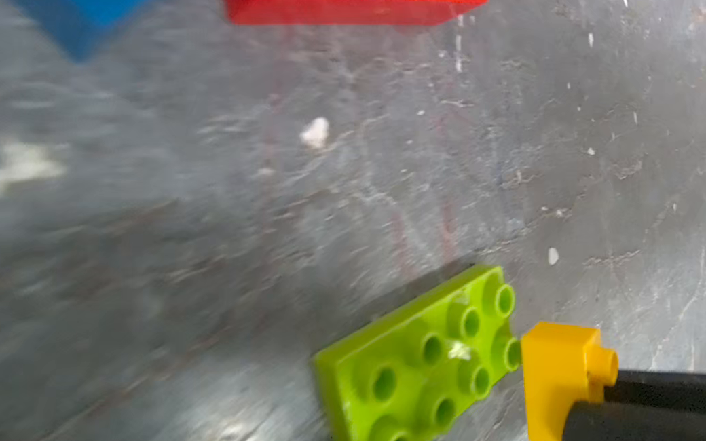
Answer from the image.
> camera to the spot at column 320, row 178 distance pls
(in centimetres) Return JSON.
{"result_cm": 10.8}
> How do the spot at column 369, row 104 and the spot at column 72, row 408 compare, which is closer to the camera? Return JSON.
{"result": "spot at column 72, row 408"}
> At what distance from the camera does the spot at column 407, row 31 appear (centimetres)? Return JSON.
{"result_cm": 12.7}
